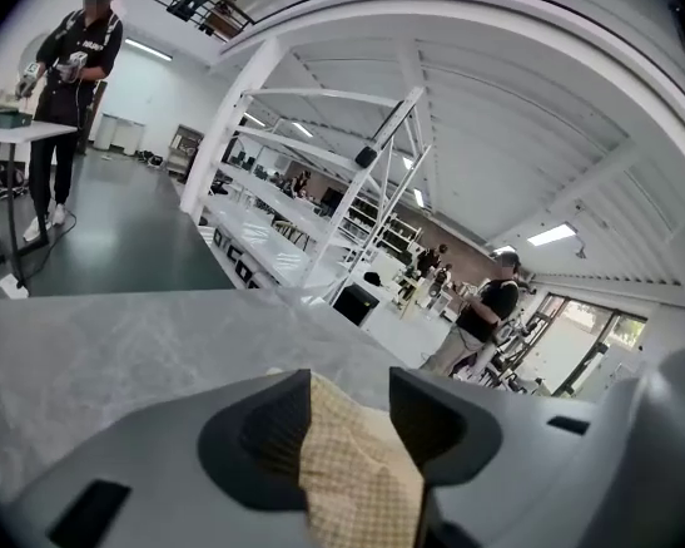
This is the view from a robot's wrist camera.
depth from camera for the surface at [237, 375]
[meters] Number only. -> 0.16
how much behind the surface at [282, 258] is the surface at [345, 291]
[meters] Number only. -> 0.56
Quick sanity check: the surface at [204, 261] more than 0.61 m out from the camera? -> yes
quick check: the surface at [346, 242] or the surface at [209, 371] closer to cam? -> surface at [209, 371]
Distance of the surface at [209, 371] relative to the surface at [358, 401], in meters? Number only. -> 0.17
